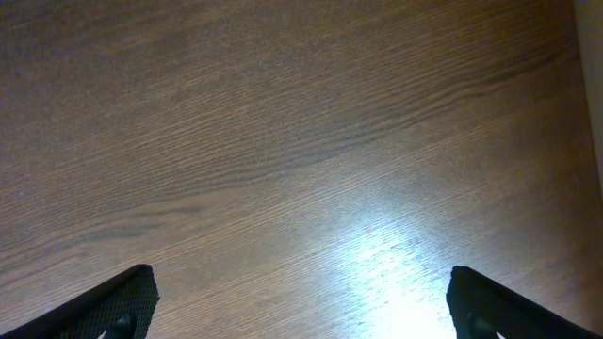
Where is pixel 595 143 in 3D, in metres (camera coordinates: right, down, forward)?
(0.294, -0.024, 0.300)

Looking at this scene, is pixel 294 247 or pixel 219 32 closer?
pixel 219 32

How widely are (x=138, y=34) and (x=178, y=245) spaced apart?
0.17 m

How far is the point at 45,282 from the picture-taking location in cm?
24.1

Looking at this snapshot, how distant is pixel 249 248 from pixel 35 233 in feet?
0.54

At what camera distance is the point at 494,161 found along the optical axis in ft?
0.94

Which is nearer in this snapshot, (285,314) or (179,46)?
(179,46)

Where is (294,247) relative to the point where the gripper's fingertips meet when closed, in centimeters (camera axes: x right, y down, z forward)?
(-0.4, 3.4, 17.4)

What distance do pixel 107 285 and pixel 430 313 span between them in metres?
0.31

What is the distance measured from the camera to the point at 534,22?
0.27 metres

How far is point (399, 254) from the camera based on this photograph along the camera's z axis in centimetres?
28.6

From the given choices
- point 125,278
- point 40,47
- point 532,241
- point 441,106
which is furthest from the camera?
point 532,241

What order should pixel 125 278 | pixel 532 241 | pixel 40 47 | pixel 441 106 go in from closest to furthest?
1. pixel 125 278
2. pixel 40 47
3. pixel 441 106
4. pixel 532 241

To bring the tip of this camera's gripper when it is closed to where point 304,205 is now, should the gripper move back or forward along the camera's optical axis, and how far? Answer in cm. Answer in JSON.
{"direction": "forward", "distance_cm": 16.9}

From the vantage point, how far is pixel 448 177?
28.1cm

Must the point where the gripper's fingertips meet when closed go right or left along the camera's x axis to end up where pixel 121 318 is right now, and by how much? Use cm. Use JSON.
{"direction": "left", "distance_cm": 4.6}

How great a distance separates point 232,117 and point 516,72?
257mm

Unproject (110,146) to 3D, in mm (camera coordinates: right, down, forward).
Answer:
(-143, -17, 232)

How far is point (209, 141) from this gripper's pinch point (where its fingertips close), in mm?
173

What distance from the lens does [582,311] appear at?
1.097 ft

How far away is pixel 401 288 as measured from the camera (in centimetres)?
29.3

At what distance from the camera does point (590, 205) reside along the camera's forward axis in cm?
31.2

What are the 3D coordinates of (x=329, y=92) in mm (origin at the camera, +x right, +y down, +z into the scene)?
(25, -62, 251)

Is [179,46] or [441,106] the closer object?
[179,46]

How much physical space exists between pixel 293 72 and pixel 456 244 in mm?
223

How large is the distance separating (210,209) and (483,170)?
25.1 centimetres

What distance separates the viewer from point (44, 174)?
0.23m
